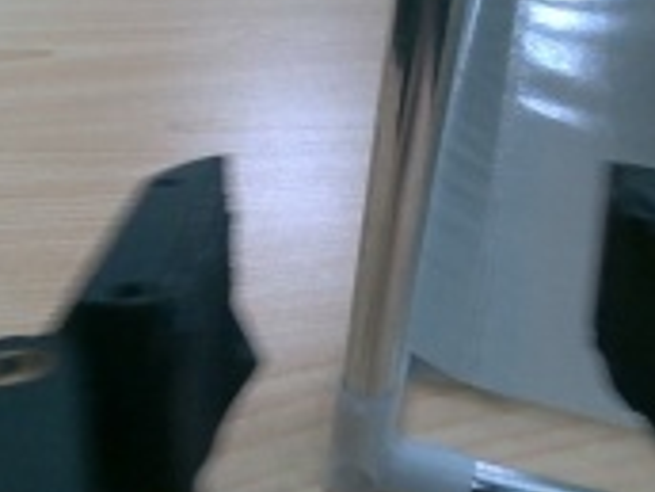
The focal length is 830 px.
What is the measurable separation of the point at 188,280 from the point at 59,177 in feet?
0.548

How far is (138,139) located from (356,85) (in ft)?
0.267

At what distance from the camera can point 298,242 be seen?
0.721 feet

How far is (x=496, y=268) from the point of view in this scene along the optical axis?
22.0cm

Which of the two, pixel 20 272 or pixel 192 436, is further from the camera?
pixel 20 272

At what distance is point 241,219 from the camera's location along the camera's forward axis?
0.739ft

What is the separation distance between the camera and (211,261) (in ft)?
0.285

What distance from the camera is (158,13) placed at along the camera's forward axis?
1.045 ft

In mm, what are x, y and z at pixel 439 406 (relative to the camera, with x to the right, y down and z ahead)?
(25, 35, 182)

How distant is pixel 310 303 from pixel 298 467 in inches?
1.86

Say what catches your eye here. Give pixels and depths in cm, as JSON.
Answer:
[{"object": "upright corner post", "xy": [405, 139], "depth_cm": 11.6}]

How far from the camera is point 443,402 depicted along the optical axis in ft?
0.601

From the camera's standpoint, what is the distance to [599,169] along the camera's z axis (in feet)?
0.861

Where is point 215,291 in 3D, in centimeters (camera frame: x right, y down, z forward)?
(-1.2, 0.5, 8.8)

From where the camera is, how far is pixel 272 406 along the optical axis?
17.7cm

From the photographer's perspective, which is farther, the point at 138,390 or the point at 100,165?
the point at 100,165

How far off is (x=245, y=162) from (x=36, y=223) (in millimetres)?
63

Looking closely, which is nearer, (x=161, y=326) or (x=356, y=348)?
(x=161, y=326)
